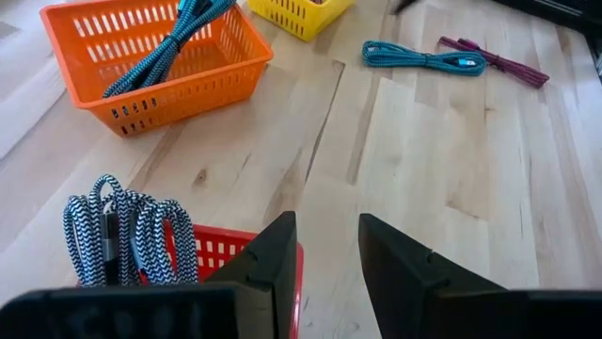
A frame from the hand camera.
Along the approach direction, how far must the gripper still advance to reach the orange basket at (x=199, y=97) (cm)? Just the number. 17.5
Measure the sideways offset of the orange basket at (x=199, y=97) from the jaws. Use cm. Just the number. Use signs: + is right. -10.2
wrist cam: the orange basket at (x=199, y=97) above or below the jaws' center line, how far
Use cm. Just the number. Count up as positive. +2.7
